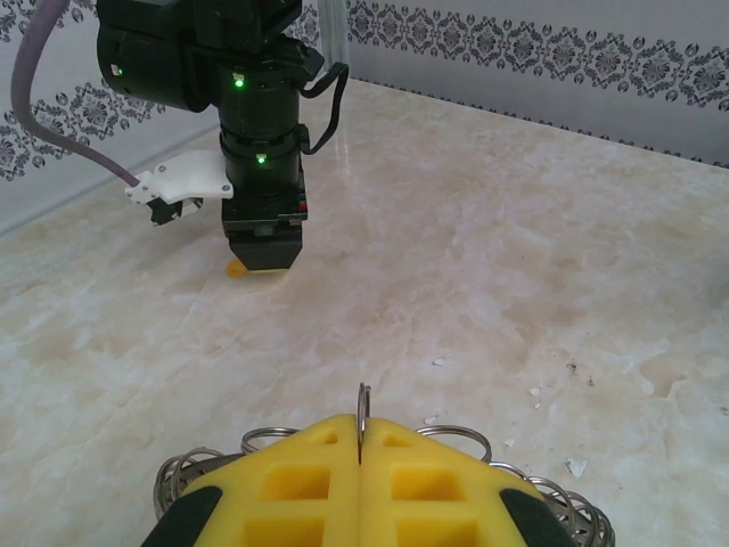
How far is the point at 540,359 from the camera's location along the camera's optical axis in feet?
1.148

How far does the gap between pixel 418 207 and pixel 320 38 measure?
51.2 centimetres

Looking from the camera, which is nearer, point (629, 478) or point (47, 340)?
point (629, 478)

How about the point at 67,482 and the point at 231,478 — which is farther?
the point at 67,482

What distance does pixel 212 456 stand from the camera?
0.306 meters

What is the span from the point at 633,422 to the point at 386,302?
20.6 centimetres

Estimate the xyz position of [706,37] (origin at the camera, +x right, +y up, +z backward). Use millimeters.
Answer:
(414, 284, -525)

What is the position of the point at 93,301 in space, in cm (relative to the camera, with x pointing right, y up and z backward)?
(-25.0, -2.3, -42.2)

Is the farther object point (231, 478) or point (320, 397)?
point (320, 397)

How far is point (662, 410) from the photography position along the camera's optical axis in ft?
1.027

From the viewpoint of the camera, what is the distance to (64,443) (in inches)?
12.57

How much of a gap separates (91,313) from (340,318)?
0.759 ft

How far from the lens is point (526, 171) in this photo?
0.547 metres

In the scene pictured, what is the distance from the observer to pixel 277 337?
1.246 feet

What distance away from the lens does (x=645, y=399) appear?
320mm

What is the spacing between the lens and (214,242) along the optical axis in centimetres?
47.9

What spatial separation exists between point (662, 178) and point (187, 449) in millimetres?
572

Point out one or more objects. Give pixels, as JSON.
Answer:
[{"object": "keyring", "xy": [363, 400]}]
